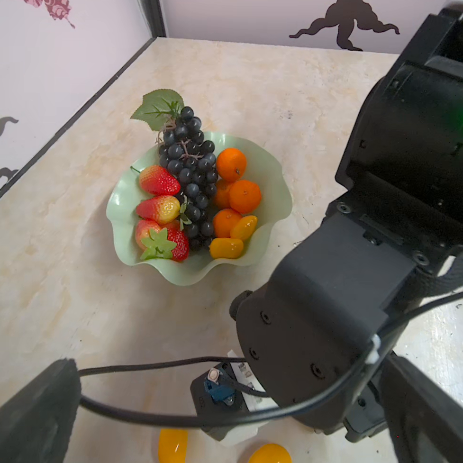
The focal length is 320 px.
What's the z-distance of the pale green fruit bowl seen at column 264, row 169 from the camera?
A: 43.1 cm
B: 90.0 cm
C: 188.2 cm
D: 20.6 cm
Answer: A
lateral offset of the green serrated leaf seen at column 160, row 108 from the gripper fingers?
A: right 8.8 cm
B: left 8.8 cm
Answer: B
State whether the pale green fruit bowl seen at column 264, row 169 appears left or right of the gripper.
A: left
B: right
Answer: B
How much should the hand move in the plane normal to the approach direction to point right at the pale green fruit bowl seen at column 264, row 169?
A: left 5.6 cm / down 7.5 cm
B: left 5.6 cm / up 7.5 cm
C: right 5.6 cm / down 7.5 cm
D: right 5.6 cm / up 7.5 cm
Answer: C
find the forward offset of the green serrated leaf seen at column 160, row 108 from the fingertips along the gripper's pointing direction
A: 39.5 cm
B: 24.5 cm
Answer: A
